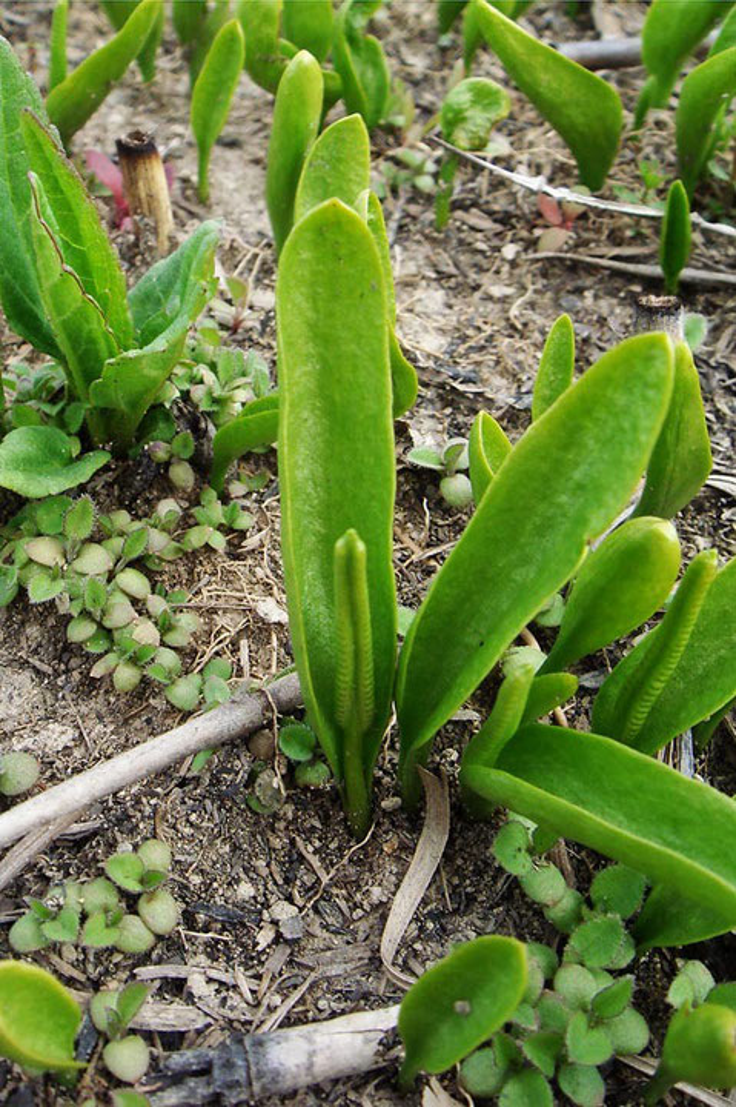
In reality, the broad green leaf at column 337, row 454 is 0.5 inches wide.
Measured end to end, the broad green leaf at column 337, row 454 is approximately 2.8 inches.
Checking the broad green leaf at column 337, row 454 against the dead woody stalk at column 146, row 183, the farther from the camera turns out to be the dead woody stalk.
Judging from the image, the small round green leaflet at column 460, row 1004 is about 0.8 inches long.
The overall length of the dead woody stalk at column 146, row 183 works out to 0.9 inches.
The real width of the dead woody stalk at column 146, row 183 is roughly 0.3 inches.
The small round green leaflet at column 460, row 1004 is at a depth of 7.6 inches.
